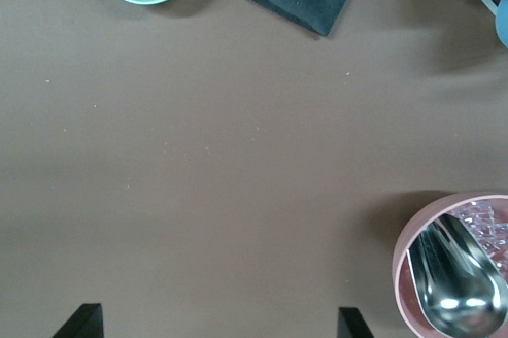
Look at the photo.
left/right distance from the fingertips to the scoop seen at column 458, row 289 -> 25.1 cm to the right.
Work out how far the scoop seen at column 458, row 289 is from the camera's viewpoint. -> 45.2 cm.
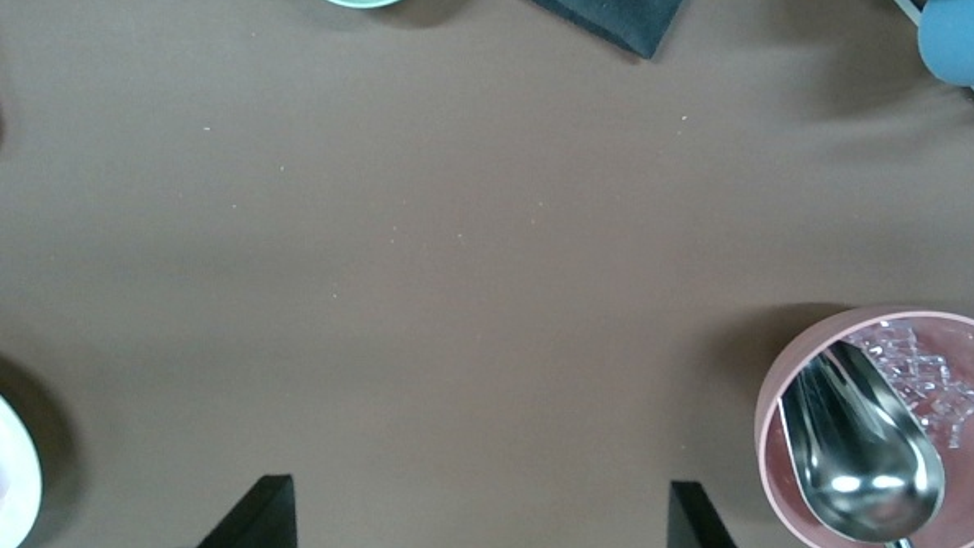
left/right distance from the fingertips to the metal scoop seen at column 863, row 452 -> 25.5 cm to the right.
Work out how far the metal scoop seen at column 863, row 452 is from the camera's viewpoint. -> 45.6 cm.
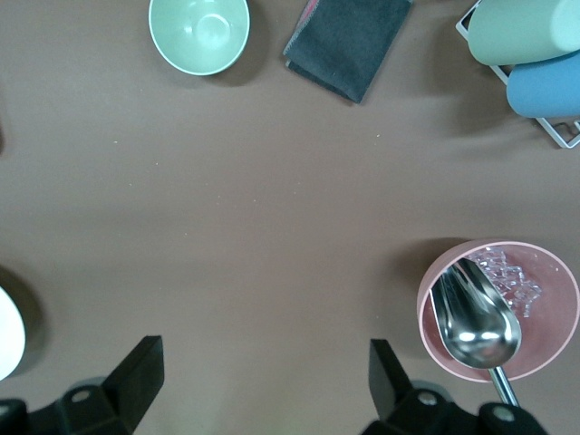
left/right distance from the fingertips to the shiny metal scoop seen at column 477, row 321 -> 25.4 cm to the right.
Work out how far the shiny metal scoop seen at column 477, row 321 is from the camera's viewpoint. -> 45.4 cm.
